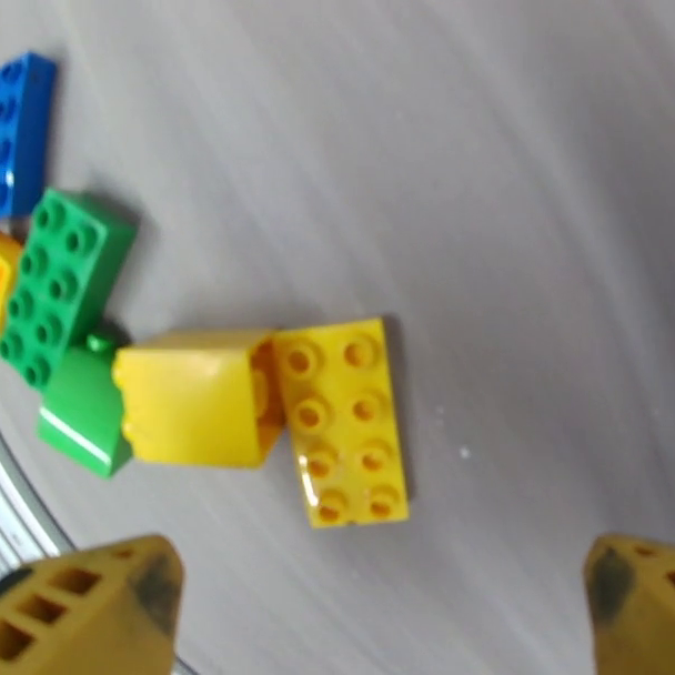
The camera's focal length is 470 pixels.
In this image, is the flat yellow brick at [343, 421] narrower than 0.014m? True or false? Answer: False
How far does the green brick at [82, 417] sit from the sloped yellow brick at [194, 393]? Roughly is fine. Answer: 0.04m
